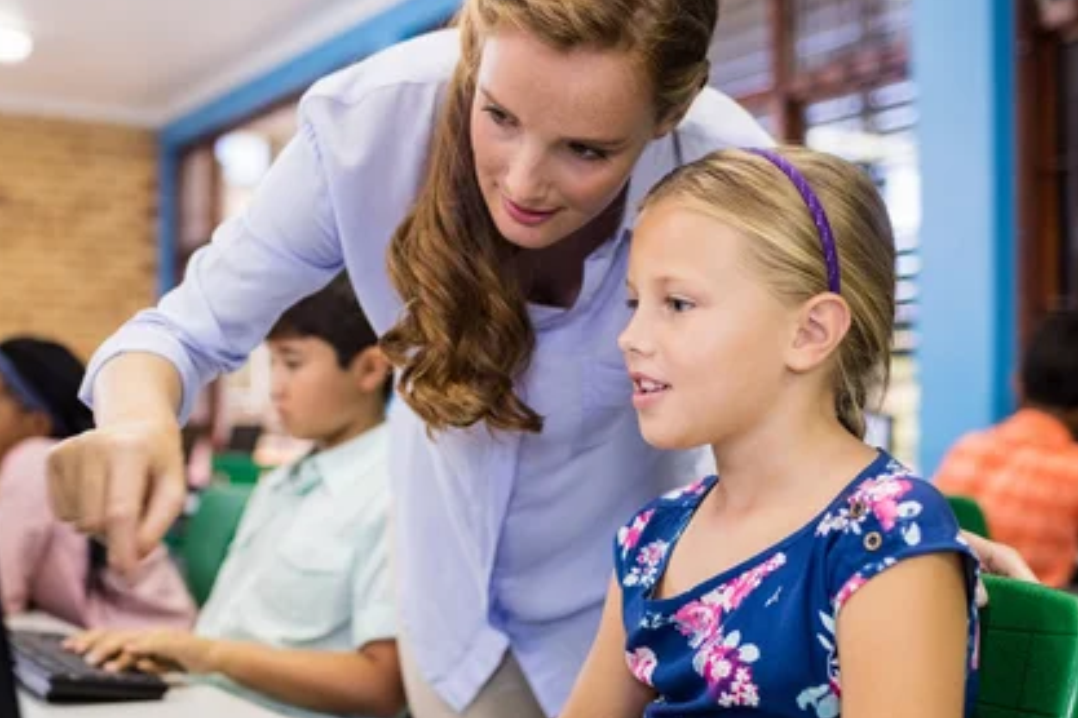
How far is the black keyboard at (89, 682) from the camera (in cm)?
168.4
